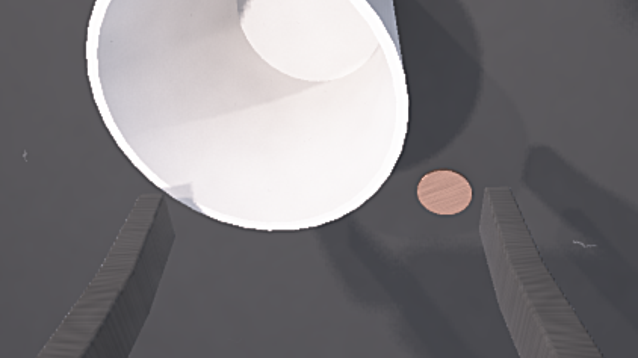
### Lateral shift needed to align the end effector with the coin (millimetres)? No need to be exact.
49 mm right, approximately.

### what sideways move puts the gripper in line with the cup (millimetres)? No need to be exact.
Something like 31 mm left.

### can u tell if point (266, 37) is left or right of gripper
It's left for point (266, 37).

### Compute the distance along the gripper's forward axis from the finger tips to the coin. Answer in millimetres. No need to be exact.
I'd say 61 mm.

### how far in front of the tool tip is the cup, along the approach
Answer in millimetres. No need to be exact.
70 mm from the fingertips.

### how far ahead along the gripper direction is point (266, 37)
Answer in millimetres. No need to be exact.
About 79 mm.

